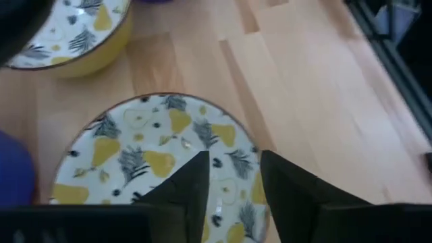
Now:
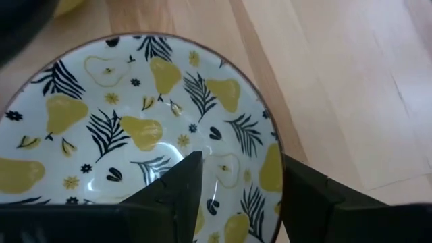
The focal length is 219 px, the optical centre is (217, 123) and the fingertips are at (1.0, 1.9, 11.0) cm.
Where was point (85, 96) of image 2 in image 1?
[120, 137]
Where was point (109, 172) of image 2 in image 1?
[133, 195]
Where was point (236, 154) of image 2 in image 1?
[233, 178]
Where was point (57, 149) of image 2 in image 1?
[97, 177]
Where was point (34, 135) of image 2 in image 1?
[83, 167]
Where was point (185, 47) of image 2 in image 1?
[196, 102]
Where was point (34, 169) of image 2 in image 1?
[82, 193]
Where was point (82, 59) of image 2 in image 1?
[123, 111]
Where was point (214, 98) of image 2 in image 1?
[216, 137]
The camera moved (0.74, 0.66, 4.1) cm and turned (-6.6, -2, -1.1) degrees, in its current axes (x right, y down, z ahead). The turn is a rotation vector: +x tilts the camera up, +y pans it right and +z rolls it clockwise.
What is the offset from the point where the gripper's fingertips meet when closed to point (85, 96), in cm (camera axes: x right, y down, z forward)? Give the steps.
In image 1: (120, 137)
Lens distortion: small
With the camera's turn undone = (120, 137) rotated by (6.6, 2, 1.1) degrees = (129, 110)
Shift in x = 129 - 85 = 44 px
Pixels from centre = 129 - 217 = -88 px
Depth = (focal length × move right - pixels from centre × move ahead) / shift = (219 × 0.74 - (-88) × 4.1) / 44 = (162.06 - (-360.8)) / 44 = 522.86 / 44 = 11.9 cm
Right of the camera = (x - centre x) × depth / focal length = (85 - 217) × 11.9 / 219 = -7.2 cm
Down from the camera = (y - centre y) × depth / focal length = (96 - 123) × 11.9 / 219 = -1.5 cm
Offset = (right, down, depth) - fingertips = (-7.2, -1.5, 11.9) - (1.0, 1.9, 11.0) = (-8.2, -3.4, 0.9) cm
Would closing now pinch that exact spot? no
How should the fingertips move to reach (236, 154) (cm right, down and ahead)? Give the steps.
In image 1: (233, 178)
Lens distortion: small
With the camera's turn undone = (233, 178) rotated by (6.6, 2, 1.1) degrees = (239, 152)
Shift in x = 239 - 236 = 3 px, too small to triangulate
Estimated depth ≈ 11.3 cm
Right of the camera = (x - centre x) × depth / focal length = (236 - 217) × 11.3 / 219 = 1.0 cm
Down from the camera = (y - centre y) × depth / focal length = (154 - 123) × 11.3 / 219 = 1.6 cm
Offset = (right, down, depth) - fingertips = (1.0, 1.6, 11.3) - (1.0, 1.9, 11.0) = (0.0, -0.3, 0.3) cm
Would closing now pinch that exact spot? yes
